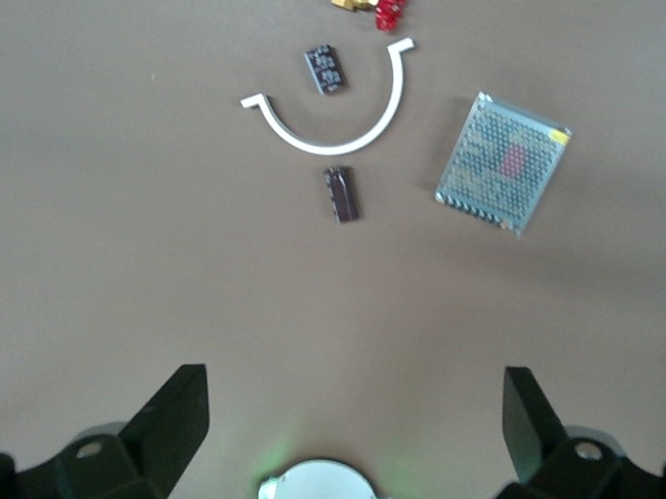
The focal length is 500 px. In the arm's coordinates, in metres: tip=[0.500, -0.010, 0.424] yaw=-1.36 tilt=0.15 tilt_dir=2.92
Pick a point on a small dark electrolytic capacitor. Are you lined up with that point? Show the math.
Small dark electrolytic capacitor: at (338, 176)
Where the gripper would land: (402, 174)
Gap right in the picture ≈ -0.072 m
Gap up in the picture ≈ 0.001 m
Picture right, in the arm's axes = (cos(yaw), sin(yaw)) = (cos(-1.36), sin(-1.36)) = (0.209, -0.978)
Picture up, in the arm's axes = (-sin(yaw), cos(yaw)) = (0.978, 0.209)
Move = gap right · picture right + gap up · picture up = -0.072 · (0.209, -0.978) + 0.001 · (0.978, 0.209) = (-0.014, 0.071) m
Target = tip + move = (0.500, -0.010) + (-0.014, 0.071) = (0.486, 0.061) m
Distance to move = √((-0.014)² + 0.071²) = 0.072 m
Lined up (within 0.02 m)? 0.072 ≥ 0.02, so no
